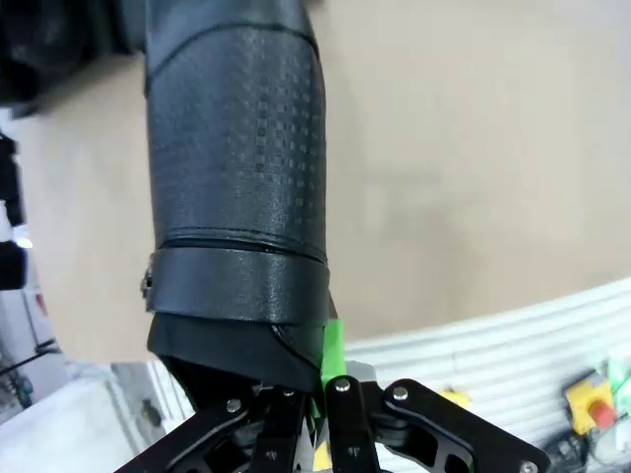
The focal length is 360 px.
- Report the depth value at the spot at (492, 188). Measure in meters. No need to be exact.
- 0.35 m
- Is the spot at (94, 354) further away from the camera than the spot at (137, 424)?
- nope
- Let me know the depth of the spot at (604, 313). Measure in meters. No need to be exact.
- 0.46 m
